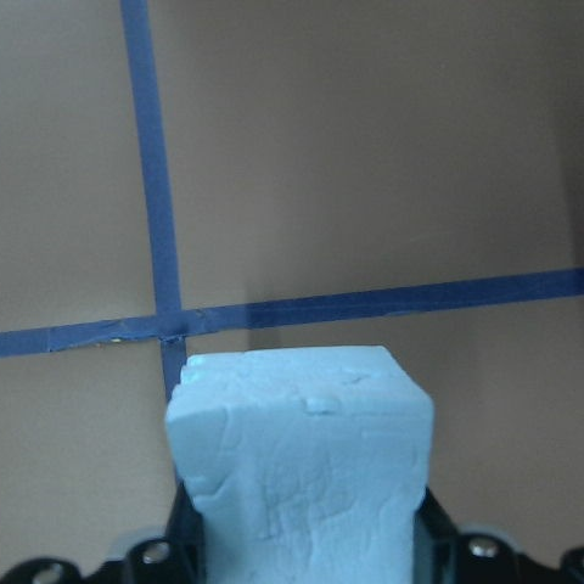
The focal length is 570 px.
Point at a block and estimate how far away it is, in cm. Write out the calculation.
Pixel: (301, 444)
Endpoints: (177, 465), (427, 465)
Size in pixels = 427 - 177 = 250 px
Actual size ≈ 5.7 cm
Depth = focal length * actual size / size in pixels = 570 * 5.7 / 250 = 13.0 cm
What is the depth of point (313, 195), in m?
0.212
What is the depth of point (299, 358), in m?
0.156
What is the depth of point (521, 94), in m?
0.203
